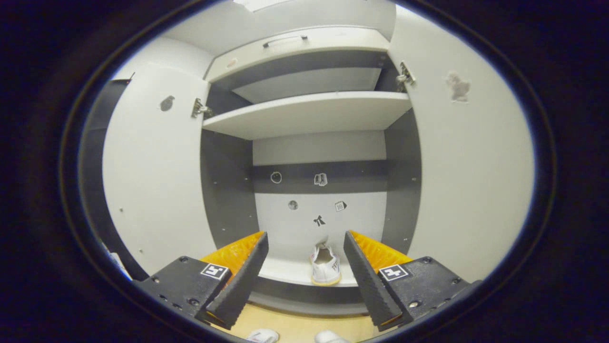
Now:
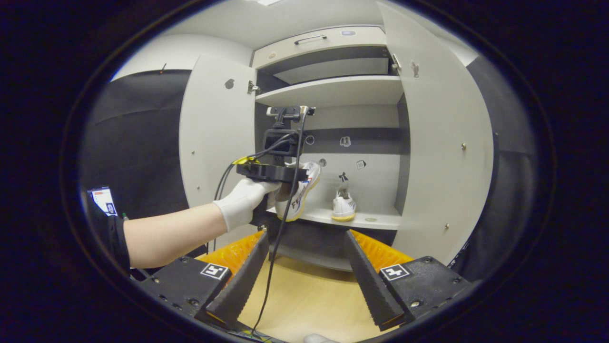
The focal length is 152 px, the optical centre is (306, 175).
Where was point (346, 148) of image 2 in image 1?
[321, 187]
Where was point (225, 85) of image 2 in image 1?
[160, 106]
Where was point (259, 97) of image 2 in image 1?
[209, 122]
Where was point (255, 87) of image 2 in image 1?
[203, 108]
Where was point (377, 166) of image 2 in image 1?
[360, 206]
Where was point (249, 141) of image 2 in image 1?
[194, 186]
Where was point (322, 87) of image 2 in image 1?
[294, 108]
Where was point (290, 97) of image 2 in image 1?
[252, 121]
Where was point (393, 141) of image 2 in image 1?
[379, 176]
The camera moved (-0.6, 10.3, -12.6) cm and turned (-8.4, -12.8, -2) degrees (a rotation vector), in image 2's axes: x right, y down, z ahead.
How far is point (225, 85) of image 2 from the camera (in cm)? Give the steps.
In image 1: (160, 106)
Lens distortion: too large to triangulate
Depth ≈ 33.1 cm
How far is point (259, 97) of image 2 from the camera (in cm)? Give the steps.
In image 1: (209, 122)
Lens distortion: too large to triangulate
Depth ≈ 44.5 cm
